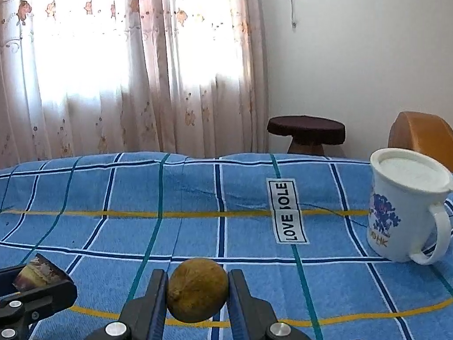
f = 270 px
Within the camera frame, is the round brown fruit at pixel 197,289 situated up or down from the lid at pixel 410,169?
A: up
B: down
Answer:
B
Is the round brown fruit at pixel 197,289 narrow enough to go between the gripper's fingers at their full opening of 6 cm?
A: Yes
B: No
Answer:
A
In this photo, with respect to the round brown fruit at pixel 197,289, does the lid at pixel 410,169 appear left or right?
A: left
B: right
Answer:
B
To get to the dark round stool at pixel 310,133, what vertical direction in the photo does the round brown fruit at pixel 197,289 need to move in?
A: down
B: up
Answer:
B
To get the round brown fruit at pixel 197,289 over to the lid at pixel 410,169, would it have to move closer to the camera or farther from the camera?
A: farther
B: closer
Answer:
A
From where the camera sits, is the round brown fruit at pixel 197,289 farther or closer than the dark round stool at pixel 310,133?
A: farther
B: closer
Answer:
B
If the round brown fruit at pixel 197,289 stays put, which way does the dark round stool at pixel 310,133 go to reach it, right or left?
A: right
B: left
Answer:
B
